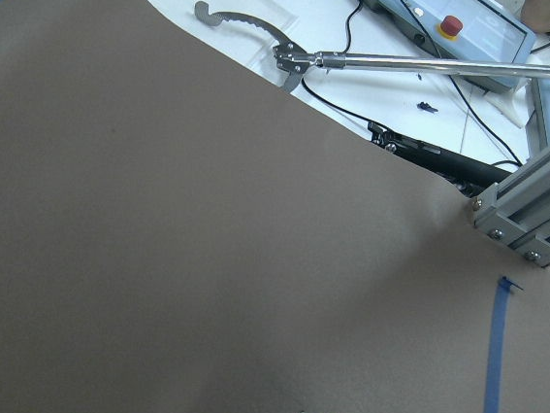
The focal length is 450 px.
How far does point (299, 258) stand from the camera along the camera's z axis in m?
0.273

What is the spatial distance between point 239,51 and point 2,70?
0.919 feet

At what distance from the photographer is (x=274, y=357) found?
234 mm

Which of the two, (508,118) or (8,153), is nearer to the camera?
(8,153)

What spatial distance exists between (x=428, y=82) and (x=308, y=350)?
1.616 feet

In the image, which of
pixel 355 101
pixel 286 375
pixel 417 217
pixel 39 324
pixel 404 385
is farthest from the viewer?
pixel 355 101

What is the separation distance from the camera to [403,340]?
26.7cm

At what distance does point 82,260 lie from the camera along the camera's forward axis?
227 millimetres

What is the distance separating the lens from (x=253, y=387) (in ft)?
0.728

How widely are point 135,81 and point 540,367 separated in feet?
1.074

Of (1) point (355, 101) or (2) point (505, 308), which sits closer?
(2) point (505, 308)

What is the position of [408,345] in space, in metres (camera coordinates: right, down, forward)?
(0.079, 0.082, 0.266)

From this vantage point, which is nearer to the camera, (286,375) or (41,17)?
(286,375)

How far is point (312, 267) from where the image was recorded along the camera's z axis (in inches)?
10.72

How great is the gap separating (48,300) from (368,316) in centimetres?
17.2

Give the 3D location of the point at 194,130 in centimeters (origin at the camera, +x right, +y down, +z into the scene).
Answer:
(-5.3, -5.0, 29.9)

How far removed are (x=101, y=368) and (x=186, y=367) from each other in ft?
0.126

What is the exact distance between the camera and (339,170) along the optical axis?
1.066 ft

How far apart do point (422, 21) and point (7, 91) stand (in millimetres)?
491

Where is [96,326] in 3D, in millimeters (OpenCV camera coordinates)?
(-84, 56, 213)

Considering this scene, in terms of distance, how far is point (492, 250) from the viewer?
0.334m

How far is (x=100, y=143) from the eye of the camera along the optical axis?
10.56 inches

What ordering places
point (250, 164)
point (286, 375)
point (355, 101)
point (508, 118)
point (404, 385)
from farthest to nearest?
point (508, 118) → point (355, 101) → point (250, 164) → point (404, 385) → point (286, 375)
